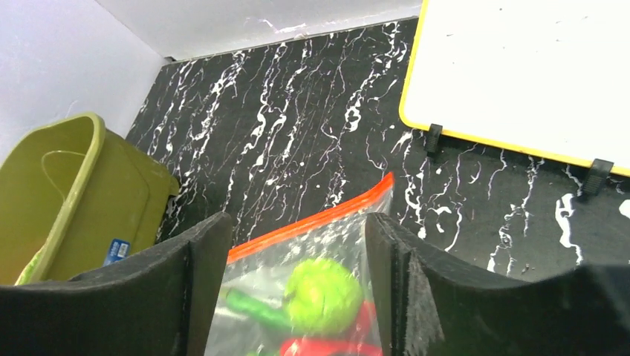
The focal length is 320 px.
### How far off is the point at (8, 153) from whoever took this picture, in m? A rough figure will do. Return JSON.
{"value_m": 0.55}

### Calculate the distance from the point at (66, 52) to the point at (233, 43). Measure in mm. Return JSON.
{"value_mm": 341}

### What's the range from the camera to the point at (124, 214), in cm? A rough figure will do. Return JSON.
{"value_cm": 46}

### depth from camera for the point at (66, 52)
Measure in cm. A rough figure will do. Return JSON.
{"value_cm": 65}

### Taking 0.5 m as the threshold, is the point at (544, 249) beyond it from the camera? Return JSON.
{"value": false}

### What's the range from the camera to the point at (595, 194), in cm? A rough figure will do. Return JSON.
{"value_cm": 29}

